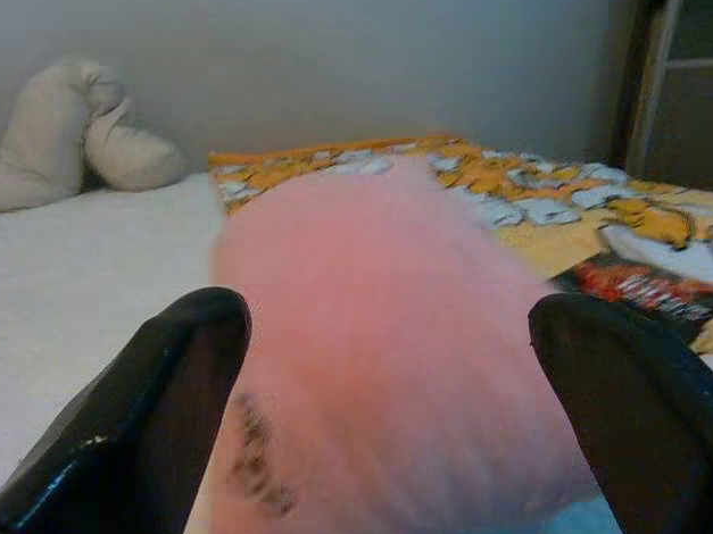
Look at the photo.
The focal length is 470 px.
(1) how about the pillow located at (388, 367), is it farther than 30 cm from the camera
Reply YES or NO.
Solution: NO
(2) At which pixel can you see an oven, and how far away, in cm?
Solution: No oven in view, so I can't say.
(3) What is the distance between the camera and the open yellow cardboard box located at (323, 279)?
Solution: This image doesn't seem to have an open yellow cardboard box in it.
